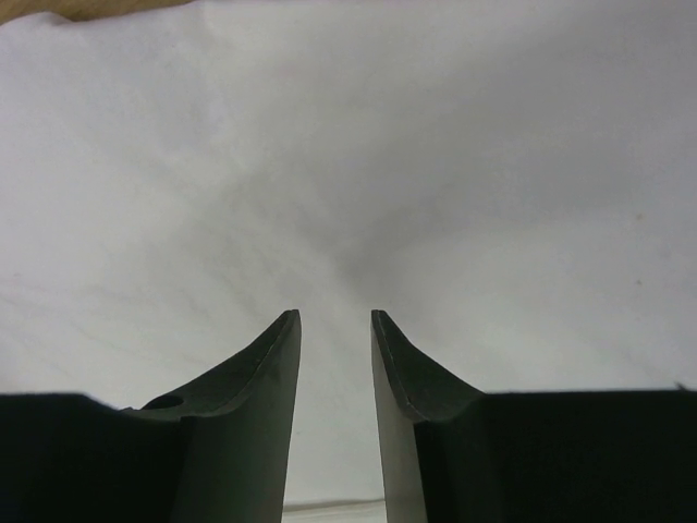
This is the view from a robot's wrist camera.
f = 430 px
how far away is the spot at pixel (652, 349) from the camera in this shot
Approximately 18.5 cm
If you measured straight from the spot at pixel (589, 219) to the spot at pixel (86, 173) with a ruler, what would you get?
Approximately 21.1 cm
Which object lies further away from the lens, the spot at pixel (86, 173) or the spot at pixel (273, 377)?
The spot at pixel (86, 173)
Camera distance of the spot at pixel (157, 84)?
Approximately 16.5 cm
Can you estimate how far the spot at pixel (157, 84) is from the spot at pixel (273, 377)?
Approximately 13.0 cm
